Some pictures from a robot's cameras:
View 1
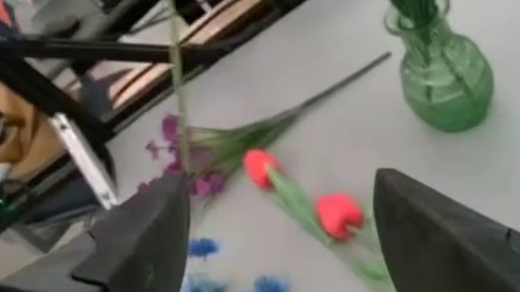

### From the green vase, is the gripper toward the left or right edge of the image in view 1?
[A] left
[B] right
A

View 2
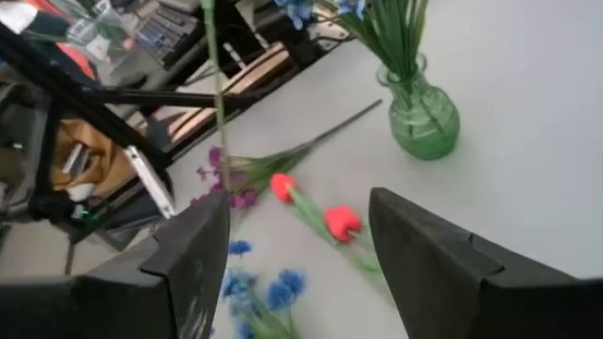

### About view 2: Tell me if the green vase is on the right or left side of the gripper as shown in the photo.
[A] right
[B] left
A

